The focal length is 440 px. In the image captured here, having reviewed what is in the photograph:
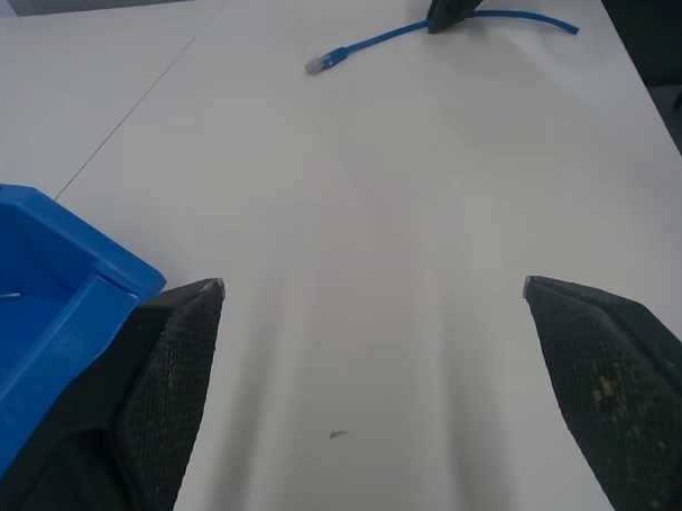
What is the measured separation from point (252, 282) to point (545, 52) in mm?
295

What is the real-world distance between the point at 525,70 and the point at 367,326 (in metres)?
0.25

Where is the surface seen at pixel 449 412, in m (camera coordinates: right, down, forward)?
(0.043, 0.062, 0.175)

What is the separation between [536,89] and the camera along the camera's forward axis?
1.037ft

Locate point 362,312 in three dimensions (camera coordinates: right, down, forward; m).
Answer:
(0.010, 0.027, 0.212)

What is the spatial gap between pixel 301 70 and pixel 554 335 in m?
0.35

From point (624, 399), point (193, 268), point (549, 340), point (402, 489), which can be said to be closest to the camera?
point (624, 399)

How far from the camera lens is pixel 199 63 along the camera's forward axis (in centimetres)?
43.2

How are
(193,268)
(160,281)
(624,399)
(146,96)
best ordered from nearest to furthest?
(624,399) < (160,281) < (193,268) < (146,96)

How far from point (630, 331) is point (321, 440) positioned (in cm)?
13.3

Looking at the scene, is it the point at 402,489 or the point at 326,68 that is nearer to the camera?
the point at 402,489

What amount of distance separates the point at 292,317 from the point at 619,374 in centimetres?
16.2

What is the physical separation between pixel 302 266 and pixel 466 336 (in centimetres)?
9.1

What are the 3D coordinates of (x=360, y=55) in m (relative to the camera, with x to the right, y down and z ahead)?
(0.017, -0.176, 0.386)

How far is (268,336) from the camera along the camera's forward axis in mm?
210

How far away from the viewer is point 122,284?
18.6 centimetres

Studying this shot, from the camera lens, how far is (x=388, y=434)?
17.3cm

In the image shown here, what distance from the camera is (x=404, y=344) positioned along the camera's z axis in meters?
0.20

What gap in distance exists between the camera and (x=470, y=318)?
0.20 meters

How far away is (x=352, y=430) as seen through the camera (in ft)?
0.58

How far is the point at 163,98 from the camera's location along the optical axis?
1.291ft

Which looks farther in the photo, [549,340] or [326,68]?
[326,68]

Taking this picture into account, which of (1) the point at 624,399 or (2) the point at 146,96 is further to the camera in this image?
(2) the point at 146,96
